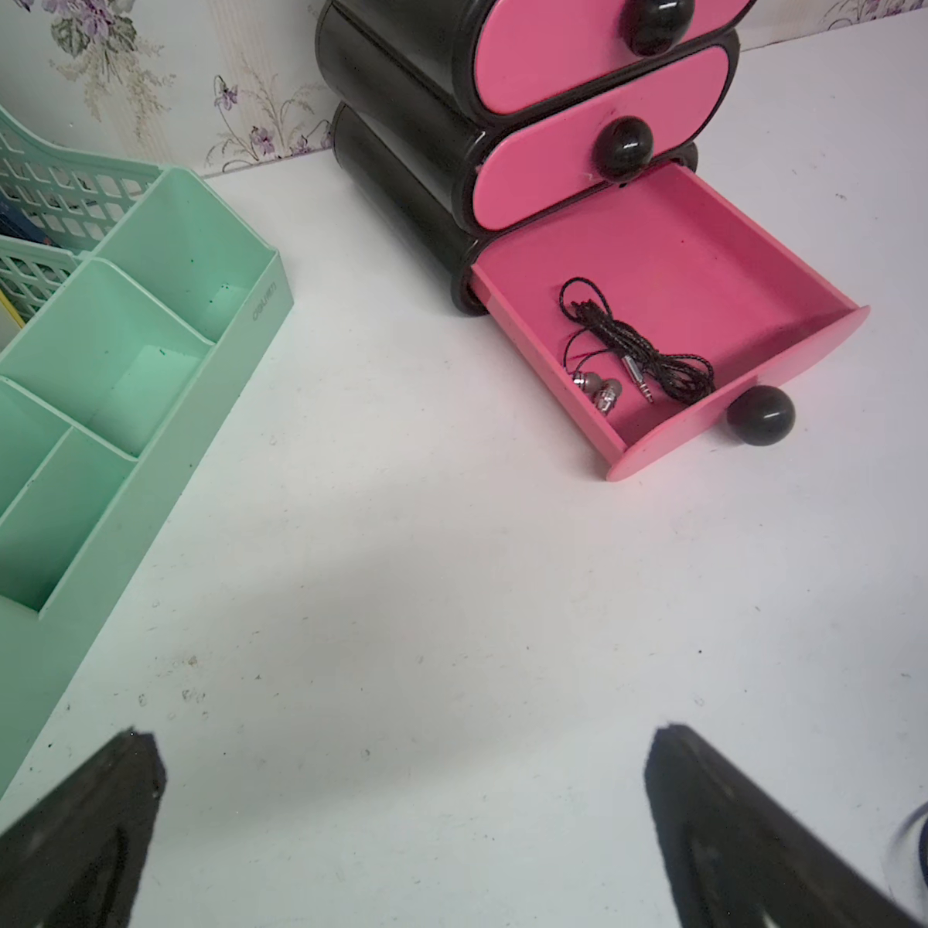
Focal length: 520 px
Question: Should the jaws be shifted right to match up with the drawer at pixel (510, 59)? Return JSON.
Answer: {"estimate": true}

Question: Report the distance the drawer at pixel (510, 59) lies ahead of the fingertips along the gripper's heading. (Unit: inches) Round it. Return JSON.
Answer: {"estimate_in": 9}

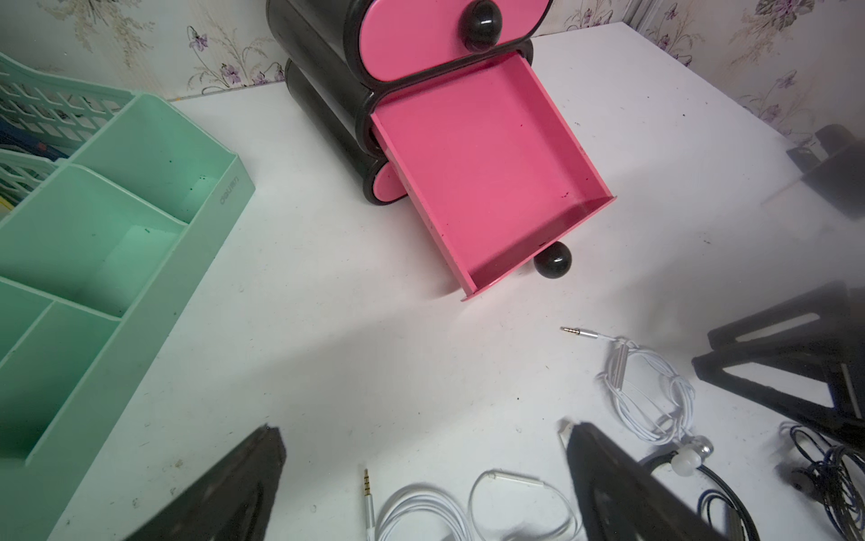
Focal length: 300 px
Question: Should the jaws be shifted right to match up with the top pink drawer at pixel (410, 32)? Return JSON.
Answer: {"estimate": false}

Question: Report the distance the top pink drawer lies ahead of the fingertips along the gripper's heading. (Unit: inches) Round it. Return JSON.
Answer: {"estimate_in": 7}

